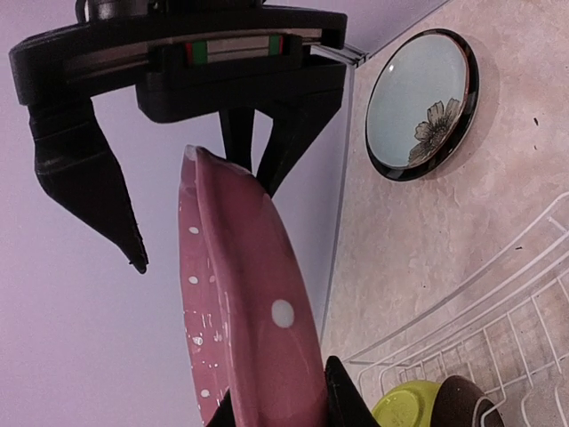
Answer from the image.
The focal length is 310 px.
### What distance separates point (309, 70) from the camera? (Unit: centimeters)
Roughly 9.2 cm.

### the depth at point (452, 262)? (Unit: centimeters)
Roughly 32.5 cm.

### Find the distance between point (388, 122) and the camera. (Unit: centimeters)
Roughly 43.6 cm.

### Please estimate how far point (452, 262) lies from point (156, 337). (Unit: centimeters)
Roughly 46.7 cm.

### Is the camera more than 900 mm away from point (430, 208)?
Nope.

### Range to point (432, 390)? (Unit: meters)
Roughly 0.227 m.

